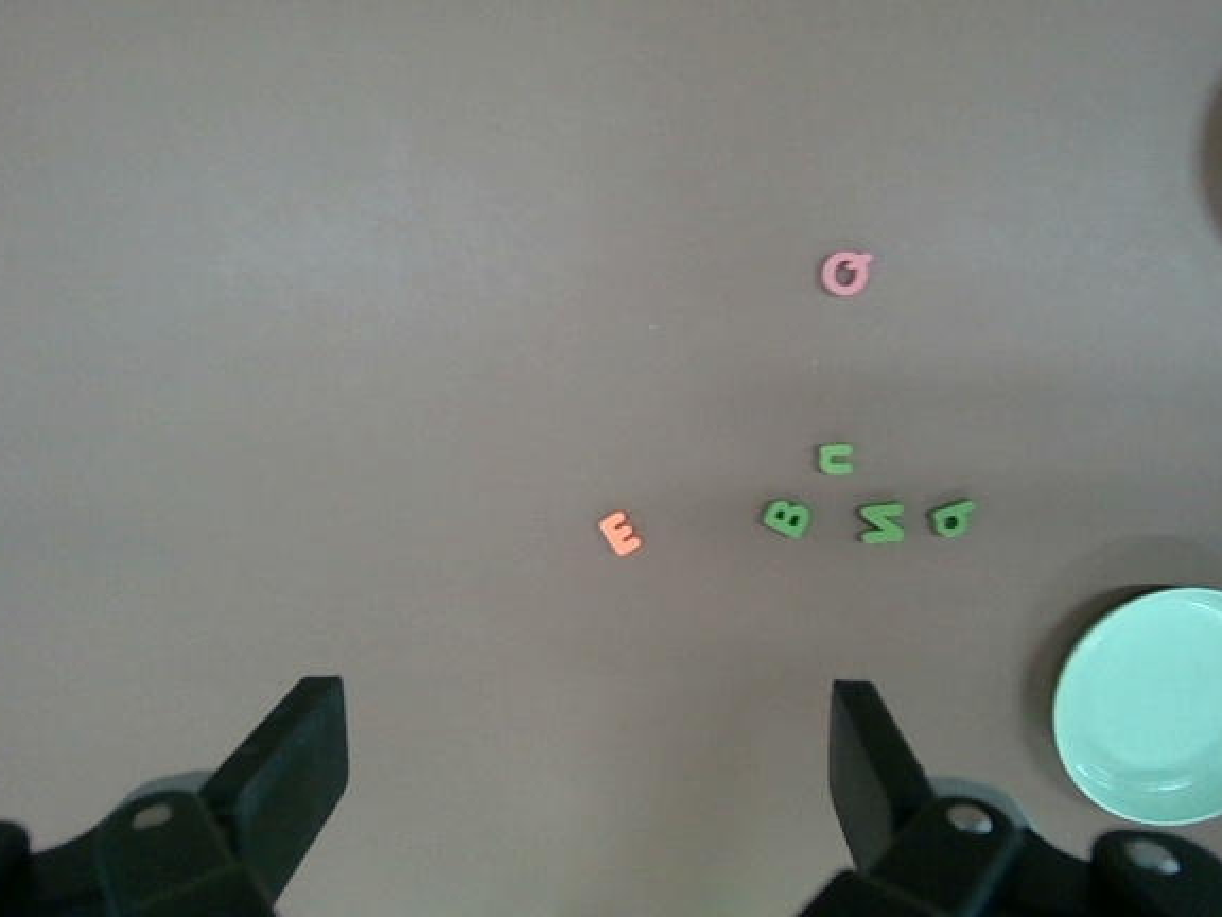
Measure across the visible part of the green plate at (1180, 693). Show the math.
Real size ~ 19.2 cm
Edge pixels: (1179, 589), (1179, 822)
Size in pixels = 822 - 589 = 233 px
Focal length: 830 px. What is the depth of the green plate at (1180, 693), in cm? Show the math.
Depth = focal length * real size / size in pixels = 830 * 19.2 / 233 = 68.4 cm
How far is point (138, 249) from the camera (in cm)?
61.1
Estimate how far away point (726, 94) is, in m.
0.602
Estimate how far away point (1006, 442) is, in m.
0.640
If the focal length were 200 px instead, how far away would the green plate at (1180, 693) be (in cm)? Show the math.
Depth = focal length * real size / size in pixels = 200 * 19.2 / 233 = 16.5 cm
